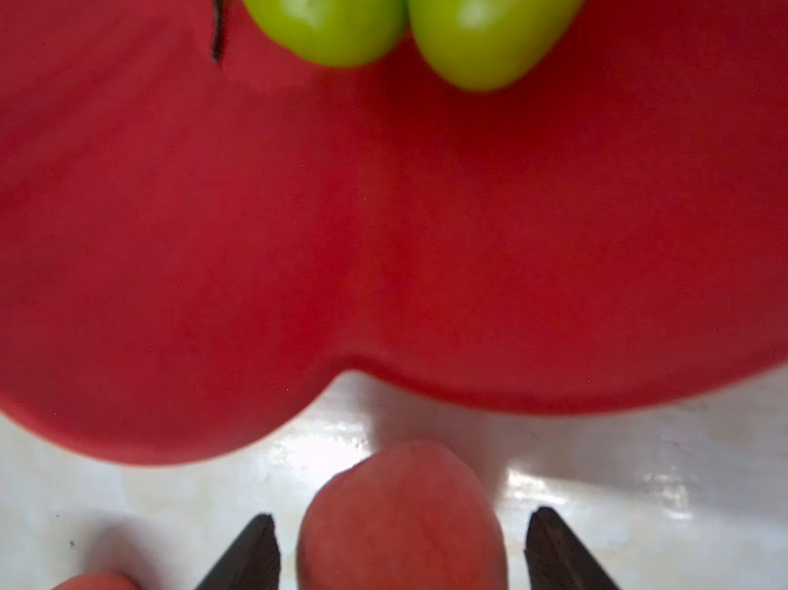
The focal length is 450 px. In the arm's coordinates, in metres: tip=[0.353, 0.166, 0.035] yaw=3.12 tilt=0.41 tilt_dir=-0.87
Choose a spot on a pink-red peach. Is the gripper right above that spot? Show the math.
Pink-red peach: pixel (404, 571)
Spot straight below the gripper: (398, 535)
Error right in the image ≈ 0.005 m
Error up in the image ≈ 0.004 m
Image right, in the arm's axes = (cos(yaw), sin(yaw)) = (cos(3.12), sin(3.12)) = (-1.000, 0.022)
Image up, in the arm's axes = (-sin(yaw), cos(yaw)) = (-0.022, -1.000)
Move = error right · image right + error up · image up = 0.005 · (-1.000, 0.022) + 0.004 · (-0.022, -1.000) = (-0.005, -0.004) m
Goal = tip + move = (0.353, 0.166) + (-0.005, -0.004) = (0.348, 0.162) m
Length of the move = √((-0.005)² + (-0.004)²) = 0.006 m
Lined up (within 0.02 m)? 0.006 < 0.02, so yes
